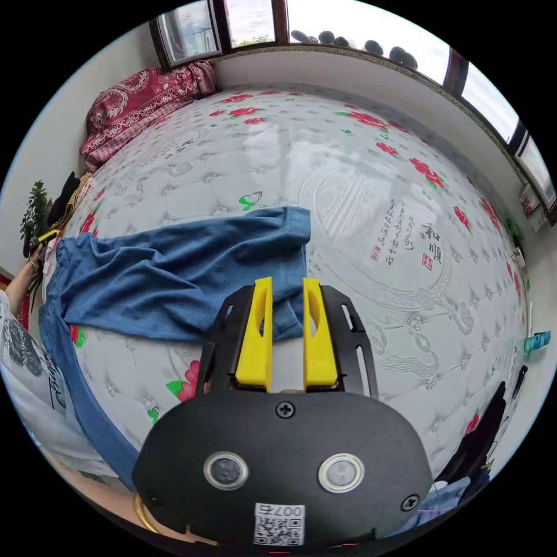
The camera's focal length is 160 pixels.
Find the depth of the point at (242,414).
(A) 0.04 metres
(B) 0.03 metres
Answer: A
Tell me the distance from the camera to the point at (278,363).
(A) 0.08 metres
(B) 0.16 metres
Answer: B
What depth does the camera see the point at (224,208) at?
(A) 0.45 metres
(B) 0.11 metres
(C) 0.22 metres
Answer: C
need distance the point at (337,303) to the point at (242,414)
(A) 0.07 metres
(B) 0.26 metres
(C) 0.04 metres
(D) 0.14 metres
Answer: A
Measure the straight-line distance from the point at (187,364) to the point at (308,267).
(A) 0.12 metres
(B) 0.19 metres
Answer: B
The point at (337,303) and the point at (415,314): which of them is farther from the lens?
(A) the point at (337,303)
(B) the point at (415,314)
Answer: B
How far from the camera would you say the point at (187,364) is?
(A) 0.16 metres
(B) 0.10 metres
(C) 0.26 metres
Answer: A
